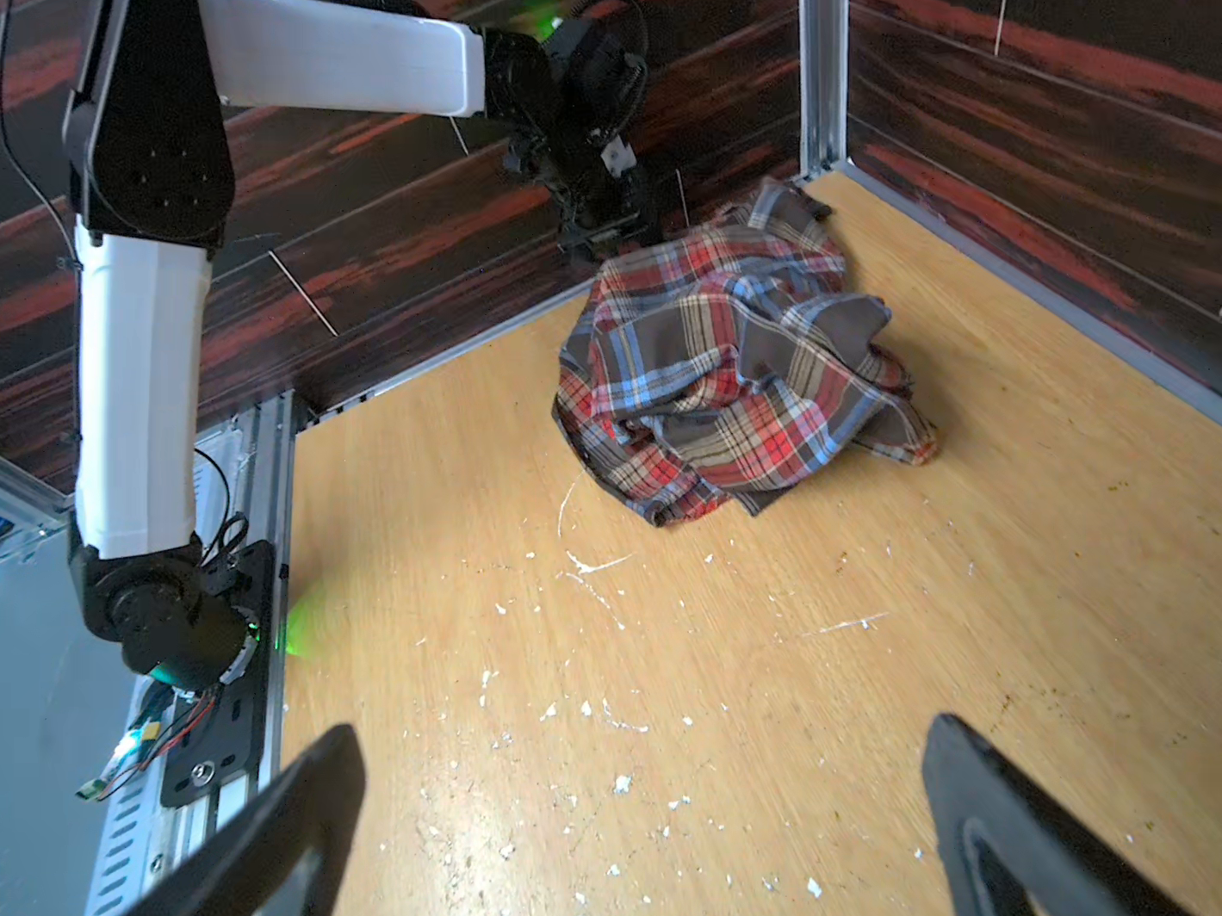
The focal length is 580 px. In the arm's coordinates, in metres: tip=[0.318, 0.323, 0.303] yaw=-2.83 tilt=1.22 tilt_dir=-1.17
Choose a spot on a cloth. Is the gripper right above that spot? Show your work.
Cloth: at (725, 367)
Spot straight below the gripper: (745, 905)
Error right in the image ≈ 0.033 m, after correcting for the viewing angle (in raw pixels, the point is left of the landing spot)
Error up in the image ≈ 0.299 m
Image right, in the arm's axes = (cos(yaw), sin(yaw)) = (cos(-2.83), sin(-2.83)) = (-0.952, -0.307)
Image up, in the arm's axes = (-sin(yaw), cos(yaw)) = (0.307, -0.952)
Move = error right × image right + error up × image up = 0.033 × (-0.952, -0.307) + 0.299 × (0.307, -0.952) = (0.060, -0.295) m
Goal = tip + move = (0.318, 0.323) + (0.060, -0.295) = (0.378, 0.028) m
Distance to move = √(0.060² + (-0.295)²) = 0.301 m
Lined up (within 0.02 m)? 0.301 ≥ 0.02, so no
